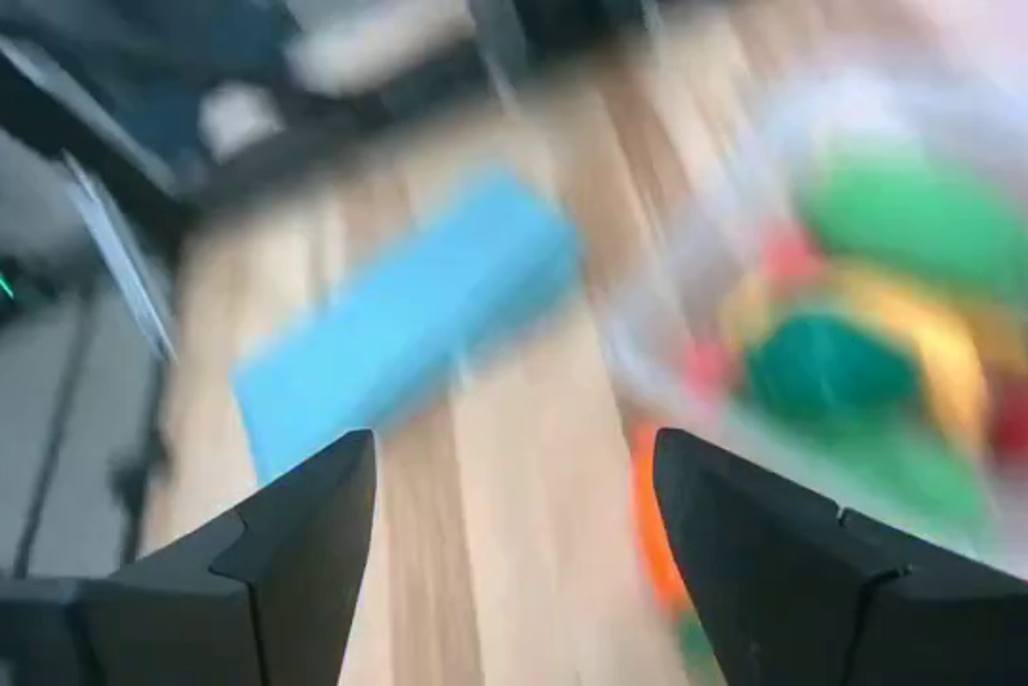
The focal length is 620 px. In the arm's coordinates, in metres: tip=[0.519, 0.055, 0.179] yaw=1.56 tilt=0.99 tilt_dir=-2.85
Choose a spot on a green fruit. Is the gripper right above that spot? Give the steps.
Green fruit: at (901, 212)
Spot straight below the gripper: (675, 617)
Gap right in the picture: about 0.120 m
Gap up in the picture: about 0.134 m
Picture right, in the arm's axes = (cos(yaw), sin(yaw)) = (cos(1.56), sin(1.56)) = (0.011, 1.000)
Picture up, in the arm's axes = (-sin(yaw), cos(yaw)) = (-1.000, 0.011)
Move = gap right * picture right + gap up * picture up = 0.120 * (0.011, 1.000) + 0.134 * (-1.000, 0.011) = (-0.133, 0.121) m
Goal = tip + move = (0.519, 0.055) + (-0.133, 0.121) = (0.386, 0.176) m
Distance to move = sqrt((-0.133)^2 + 0.121^2) = 0.180 m
Lined up (within 0.02 m)? 0.180 >= 0.02, so no
